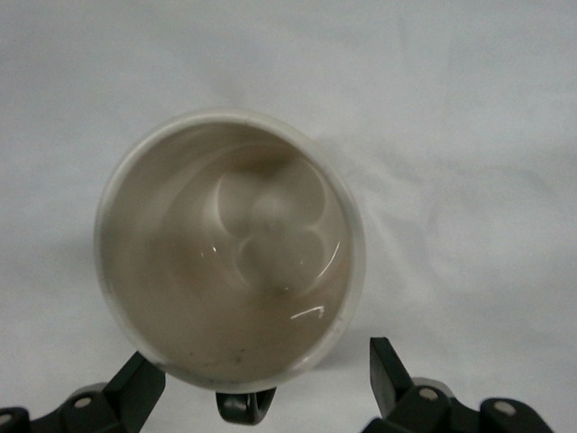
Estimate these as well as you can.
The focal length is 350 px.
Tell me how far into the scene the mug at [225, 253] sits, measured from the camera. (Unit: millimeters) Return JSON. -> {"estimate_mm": 180}
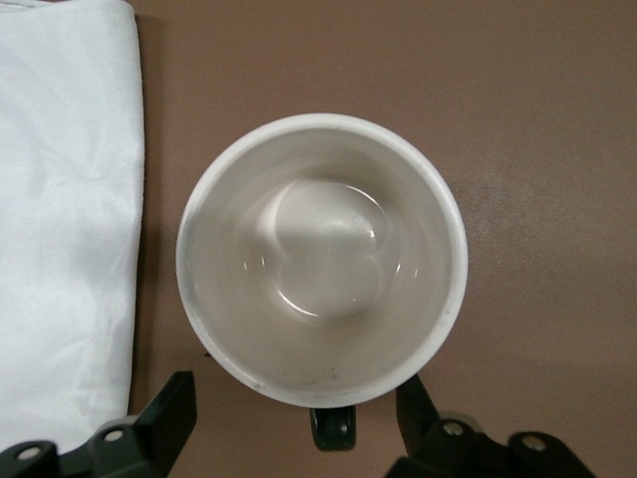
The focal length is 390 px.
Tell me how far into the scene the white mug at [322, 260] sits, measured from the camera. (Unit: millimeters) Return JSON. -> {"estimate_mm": 201}
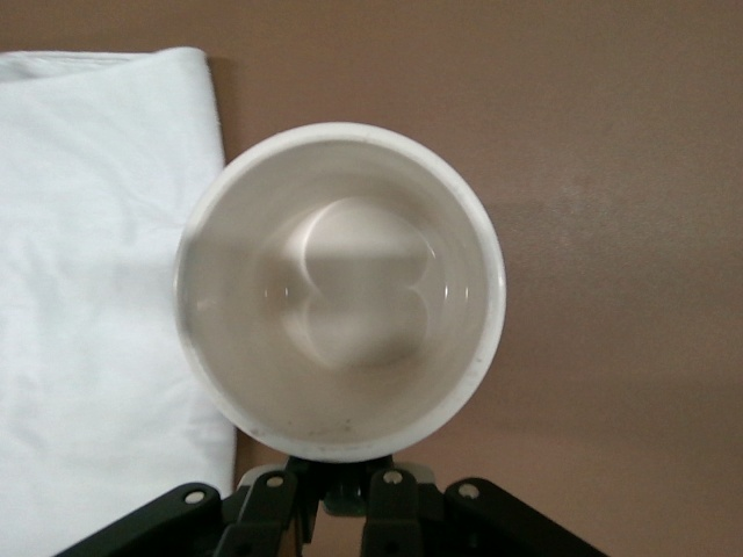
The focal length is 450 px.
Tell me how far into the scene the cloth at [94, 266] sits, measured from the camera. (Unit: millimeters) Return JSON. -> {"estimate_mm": 265}
